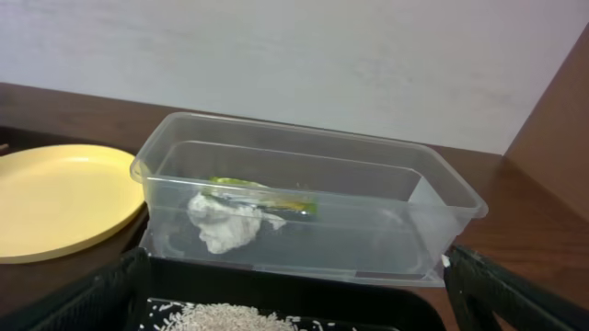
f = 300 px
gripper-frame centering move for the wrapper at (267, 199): left 0.8 in, down 2.3 in
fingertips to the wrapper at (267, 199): 6.0 in
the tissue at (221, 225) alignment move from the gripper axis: left 2.5 in, down 3.4 in
